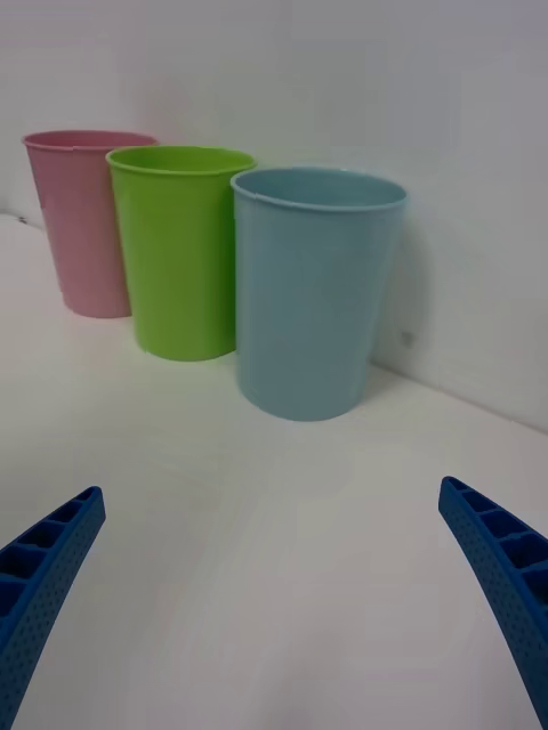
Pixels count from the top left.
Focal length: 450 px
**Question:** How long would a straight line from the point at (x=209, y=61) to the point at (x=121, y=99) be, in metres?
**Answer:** 0.176 m

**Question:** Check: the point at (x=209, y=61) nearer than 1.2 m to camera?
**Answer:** yes

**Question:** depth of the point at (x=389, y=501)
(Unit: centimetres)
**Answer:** 39.0 cm

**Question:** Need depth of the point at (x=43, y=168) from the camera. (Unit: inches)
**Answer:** 20.8 in

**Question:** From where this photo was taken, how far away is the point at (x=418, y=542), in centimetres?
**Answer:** 35.7 cm

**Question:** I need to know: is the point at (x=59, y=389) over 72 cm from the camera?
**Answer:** no

